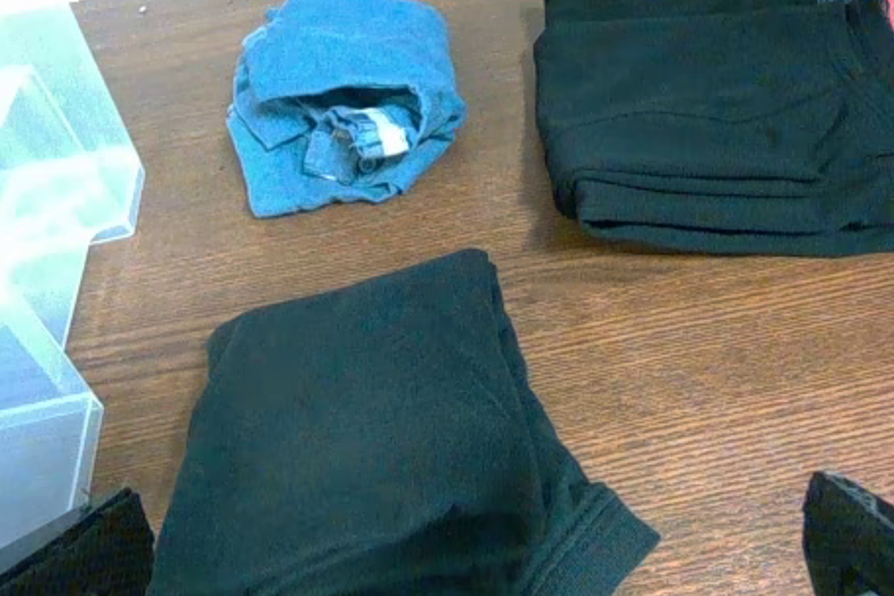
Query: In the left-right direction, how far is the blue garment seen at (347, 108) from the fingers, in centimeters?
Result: left: 5.1 cm
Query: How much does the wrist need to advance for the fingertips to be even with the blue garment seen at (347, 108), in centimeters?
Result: about 24.8 cm
